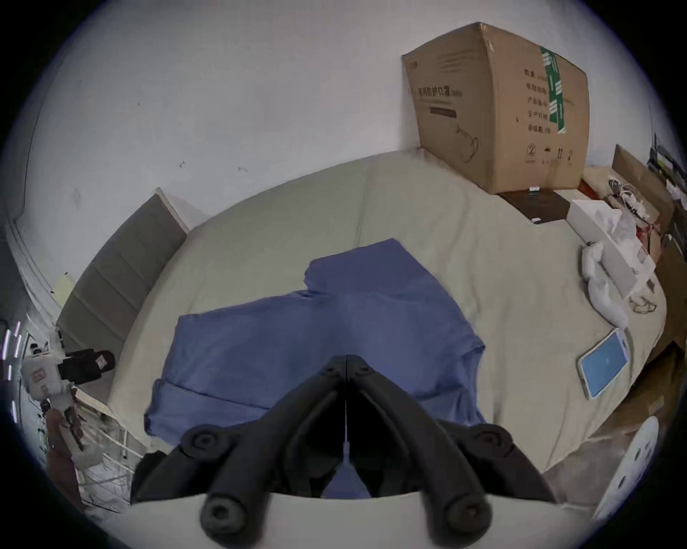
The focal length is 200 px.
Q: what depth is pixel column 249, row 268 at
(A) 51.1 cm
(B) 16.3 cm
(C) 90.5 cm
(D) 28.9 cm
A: (A) 51.1 cm
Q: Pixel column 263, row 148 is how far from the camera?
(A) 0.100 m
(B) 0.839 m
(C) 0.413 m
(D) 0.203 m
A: (B) 0.839 m
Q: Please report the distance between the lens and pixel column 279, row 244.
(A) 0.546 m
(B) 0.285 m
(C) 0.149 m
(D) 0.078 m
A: (A) 0.546 m
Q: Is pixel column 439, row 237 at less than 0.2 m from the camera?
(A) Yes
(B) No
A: (B) No
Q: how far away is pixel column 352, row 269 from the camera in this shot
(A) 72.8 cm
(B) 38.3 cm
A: (B) 38.3 cm
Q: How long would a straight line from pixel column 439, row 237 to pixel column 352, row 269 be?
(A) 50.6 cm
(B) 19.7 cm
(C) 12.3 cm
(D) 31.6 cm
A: (B) 19.7 cm
